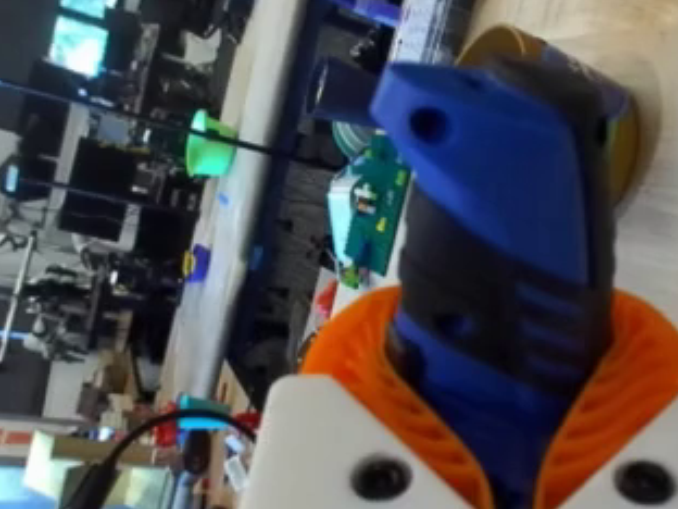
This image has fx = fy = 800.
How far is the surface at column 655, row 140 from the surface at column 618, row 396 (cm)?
40.3
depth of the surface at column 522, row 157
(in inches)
5.2
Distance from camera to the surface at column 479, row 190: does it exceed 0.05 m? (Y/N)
Y
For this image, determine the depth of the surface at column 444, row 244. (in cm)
14.1
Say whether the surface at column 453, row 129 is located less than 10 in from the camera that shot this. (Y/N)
Y
